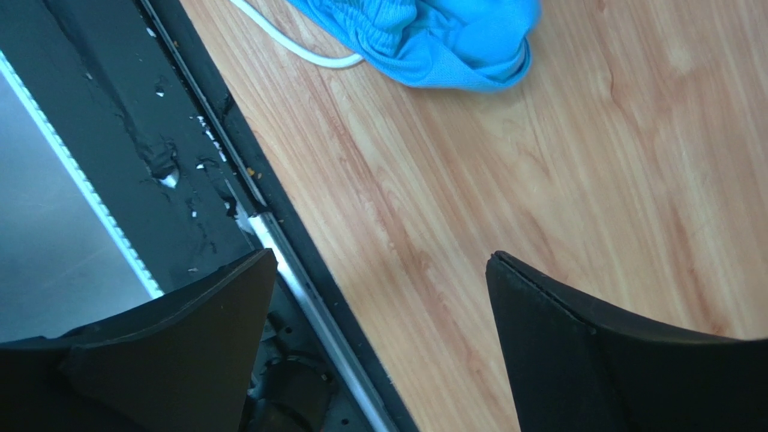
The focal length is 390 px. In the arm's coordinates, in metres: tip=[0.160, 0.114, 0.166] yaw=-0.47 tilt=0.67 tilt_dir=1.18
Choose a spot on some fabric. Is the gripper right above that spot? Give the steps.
Fabric: at (449, 44)
Spot straight below the gripper: (393, 193)
Offset right in the picture ≈ 0.037 m
Offset up in the picture ≈ 0.102 m
Picture right, in the arm's axes = (cos(yaw), sin(yaw)) = (cos(-0.47), sin(-0.47)) = (0.892, -0.453)
Picture up, in the arm's axes = (-sin(yaw), cos(yaw)) = (0.453, 0.892)
Move = offset right × picture right + offset up × picture up = 0.037 × (0.892, -0.453) + 0.102 × (0.453, 0.892) = (0.079, 0.074) m
Goal = tip + move = (0.160, 0.114) + (0.079, 0.074) = (0.239, 0.188) m
Distance to move = √(0.079² + 0.074²) = 0.108 m
Lined up (within 0.02 m)? 0.108 ≥ 0.02, so no
